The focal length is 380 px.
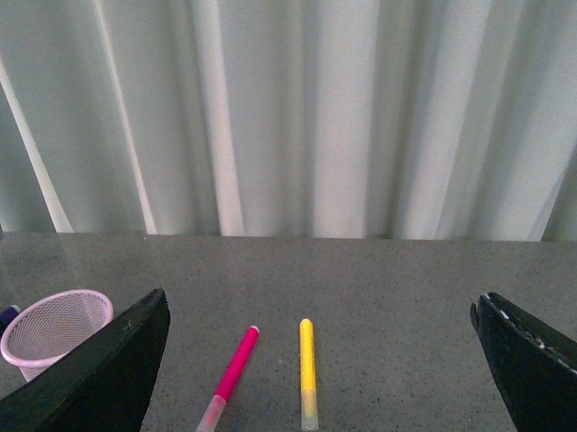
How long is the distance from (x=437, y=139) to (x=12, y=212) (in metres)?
0.730

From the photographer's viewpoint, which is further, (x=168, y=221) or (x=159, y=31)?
(x=168, y=221)

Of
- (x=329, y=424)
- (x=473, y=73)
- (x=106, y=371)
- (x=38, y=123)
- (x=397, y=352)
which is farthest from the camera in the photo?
(x=38, y=123)

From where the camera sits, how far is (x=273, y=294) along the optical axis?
0.519 meters

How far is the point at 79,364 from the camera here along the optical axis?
6.9 cm

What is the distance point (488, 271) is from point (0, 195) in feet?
2.667

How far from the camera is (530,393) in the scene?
0.079 metres

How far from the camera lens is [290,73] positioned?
53.4 cm

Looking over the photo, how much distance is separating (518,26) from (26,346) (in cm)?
66.7

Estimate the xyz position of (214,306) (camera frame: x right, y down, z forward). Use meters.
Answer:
(-0.099, 0.120, 0.496)

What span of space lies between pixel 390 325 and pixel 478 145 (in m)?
0.313

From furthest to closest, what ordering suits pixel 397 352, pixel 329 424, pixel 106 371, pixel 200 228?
pixel 200 228 → pixel 397 352 → pixel 329 424 → pixel 106 371

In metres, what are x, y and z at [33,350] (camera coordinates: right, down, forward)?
(-0.233, 0.123, 0.336)

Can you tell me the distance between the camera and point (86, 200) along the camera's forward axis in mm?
642

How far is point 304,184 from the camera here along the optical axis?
0.629m

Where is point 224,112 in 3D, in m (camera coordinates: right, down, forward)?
(-0.092, -0.149, 0.539)

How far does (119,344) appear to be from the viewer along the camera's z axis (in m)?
0.075

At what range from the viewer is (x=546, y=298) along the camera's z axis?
0.508 m

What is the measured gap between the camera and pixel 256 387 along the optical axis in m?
0.387

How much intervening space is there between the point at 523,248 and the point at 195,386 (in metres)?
0.550

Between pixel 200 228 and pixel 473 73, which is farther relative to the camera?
pixel 200 228

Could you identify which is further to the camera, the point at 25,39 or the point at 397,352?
the point at 25,39

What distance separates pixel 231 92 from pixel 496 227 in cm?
48.7
